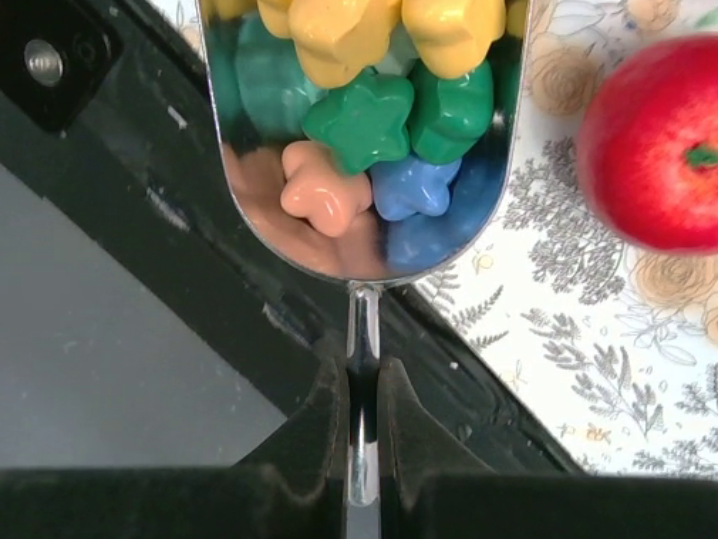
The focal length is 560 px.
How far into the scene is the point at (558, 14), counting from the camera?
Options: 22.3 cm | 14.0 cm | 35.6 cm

22.3 cm

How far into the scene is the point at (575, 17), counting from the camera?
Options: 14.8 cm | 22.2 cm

22.2 cm

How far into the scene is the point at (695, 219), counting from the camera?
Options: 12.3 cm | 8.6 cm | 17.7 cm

17.7 cm

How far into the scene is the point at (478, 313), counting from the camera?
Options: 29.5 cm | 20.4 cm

29.5 cm

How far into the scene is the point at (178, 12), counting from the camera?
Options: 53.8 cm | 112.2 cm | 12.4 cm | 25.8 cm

25.8 cm

